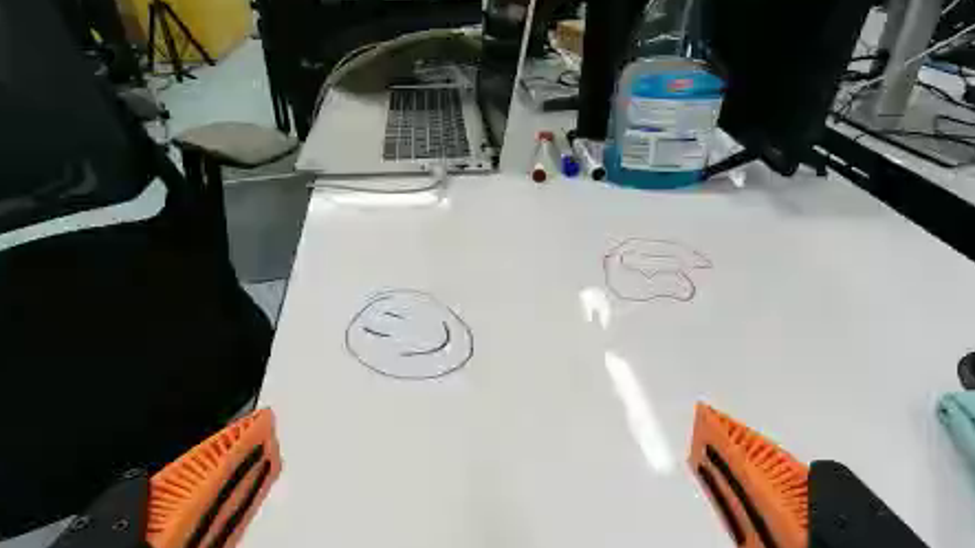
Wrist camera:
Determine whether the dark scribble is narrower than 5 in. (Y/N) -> Y
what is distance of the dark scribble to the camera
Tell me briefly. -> I'd say 15.1 in.
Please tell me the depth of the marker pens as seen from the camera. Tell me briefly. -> 23.6 in from the camera.
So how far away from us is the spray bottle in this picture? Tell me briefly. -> About 20.9 in.
